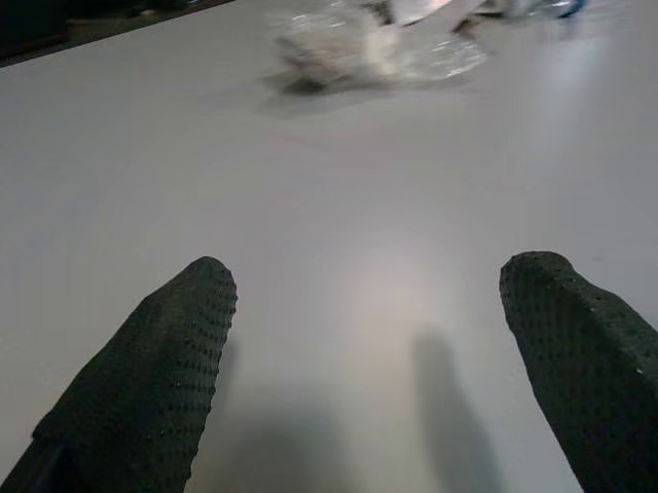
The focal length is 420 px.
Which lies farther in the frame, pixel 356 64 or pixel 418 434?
pixel 356 64

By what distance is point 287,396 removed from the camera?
0.132m

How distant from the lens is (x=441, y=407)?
5.08 inches

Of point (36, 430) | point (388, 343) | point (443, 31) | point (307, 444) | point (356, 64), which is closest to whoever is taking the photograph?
point (36, 430)

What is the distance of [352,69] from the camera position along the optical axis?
34.0 cm

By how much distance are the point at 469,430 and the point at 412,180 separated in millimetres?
144

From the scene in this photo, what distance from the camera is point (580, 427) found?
7.0 centimetres

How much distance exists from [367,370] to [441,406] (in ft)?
0.086

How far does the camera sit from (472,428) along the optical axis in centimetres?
12.3

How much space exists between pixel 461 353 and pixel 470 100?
24.3 centimetres

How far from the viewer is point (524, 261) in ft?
0.300

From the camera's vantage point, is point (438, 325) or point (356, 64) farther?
point (356, 64)

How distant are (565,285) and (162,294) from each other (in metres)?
0.076

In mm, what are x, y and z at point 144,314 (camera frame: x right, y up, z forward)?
(-32, -12, 72)

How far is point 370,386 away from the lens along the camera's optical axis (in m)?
0.136

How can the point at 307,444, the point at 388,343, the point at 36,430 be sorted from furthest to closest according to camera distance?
1. the point at 388,343
2. the point at 307,444
3. the point at 36,430

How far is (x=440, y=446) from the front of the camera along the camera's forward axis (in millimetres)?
120

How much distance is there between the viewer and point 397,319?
15.7 centimetres

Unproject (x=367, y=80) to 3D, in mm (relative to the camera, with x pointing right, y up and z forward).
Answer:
(31, 139, 350)

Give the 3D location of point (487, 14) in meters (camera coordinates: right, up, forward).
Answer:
(0.204, 0.299, 0.536)

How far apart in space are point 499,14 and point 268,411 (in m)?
0.569

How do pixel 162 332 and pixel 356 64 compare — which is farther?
pixel 356 64

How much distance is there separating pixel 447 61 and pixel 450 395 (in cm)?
30.9
